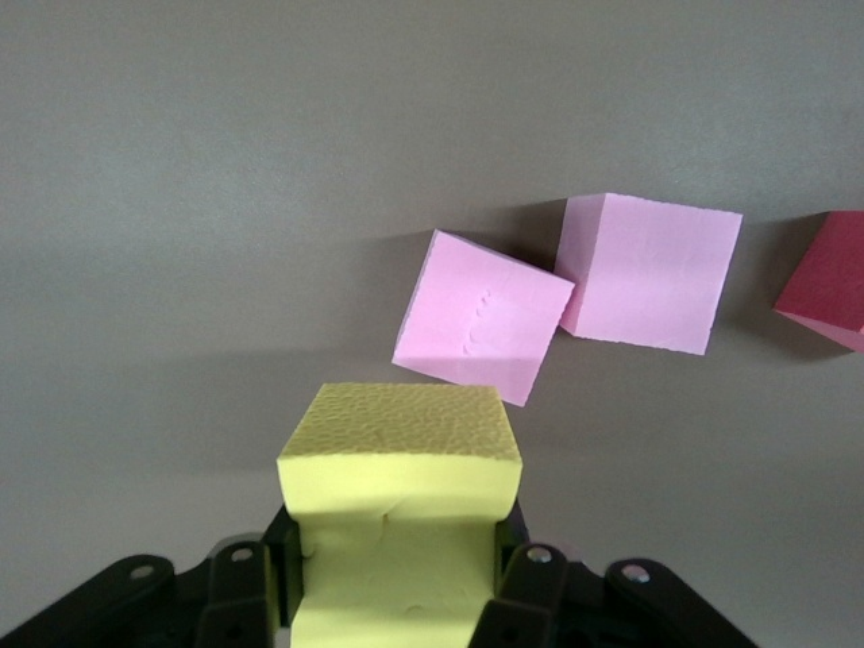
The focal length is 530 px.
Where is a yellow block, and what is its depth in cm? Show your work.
Position in the image: (400, 473)
Opposite edges: (293, 515), (505, 515)
Span in pixels = 505 − 293 = 212 px
Real span ≈ 5.4 cm
Distance = focal length × real span / span in pixels = 530 × 5.4 / 212 = 13.5 cm
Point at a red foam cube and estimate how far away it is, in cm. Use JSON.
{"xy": [824, 296], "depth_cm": 26.0}
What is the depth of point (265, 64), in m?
0.258
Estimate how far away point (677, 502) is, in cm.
31.4
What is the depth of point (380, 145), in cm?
26.7
